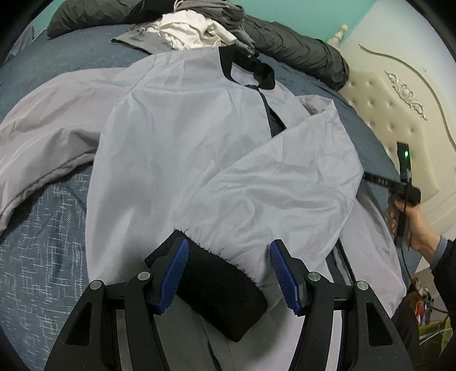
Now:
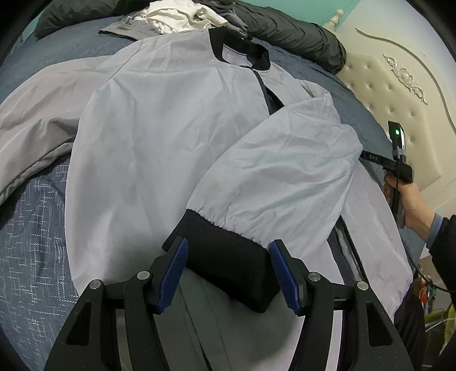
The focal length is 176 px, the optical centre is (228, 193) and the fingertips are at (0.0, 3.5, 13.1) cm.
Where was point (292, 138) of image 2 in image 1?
[284, 165]
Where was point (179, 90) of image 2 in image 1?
[192, 110]
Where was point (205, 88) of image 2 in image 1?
[215, 109]
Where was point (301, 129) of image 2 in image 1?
[295, 156]
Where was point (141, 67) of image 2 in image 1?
[157, 84]
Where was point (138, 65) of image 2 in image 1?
[154, 82]
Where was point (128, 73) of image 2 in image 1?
[145, 89]
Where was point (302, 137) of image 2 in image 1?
[295, 164]
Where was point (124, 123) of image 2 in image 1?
[142, 139]
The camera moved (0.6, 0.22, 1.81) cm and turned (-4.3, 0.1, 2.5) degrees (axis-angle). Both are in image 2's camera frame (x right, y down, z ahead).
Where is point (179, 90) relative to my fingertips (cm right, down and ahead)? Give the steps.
In image 1: (192, 110)
Lens distortion: too large to triangulate
Estimated depth ≈ 16.2 cm
Right of the camera ≈ -5.3 cm
Down from the camera ≈ -11.2 cm
From the fingertips = (right, down, depth) − fingertips = (-5.3, -11.2, 16.2) − (0.0, 3.5, 13.1) = (-5.3, -14.7, 3.1) cm
Between the fingers? no
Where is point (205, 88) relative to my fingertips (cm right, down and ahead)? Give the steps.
In image 1: (215, 109)
Lens distortion: too large to triangulate
Estimated depth ≈ 17.8 cm
Right of the camera ≈ -2.7 cm
Down from the camera ≈ -12.2 cm
From the fingertips = (right, down, depth) − fingertips = (-2.7, -12.2, 17.8) − (0.0, 3.5, 13.1) = (-2.7, -15.7, 4.7) cm
Between the fingers? no
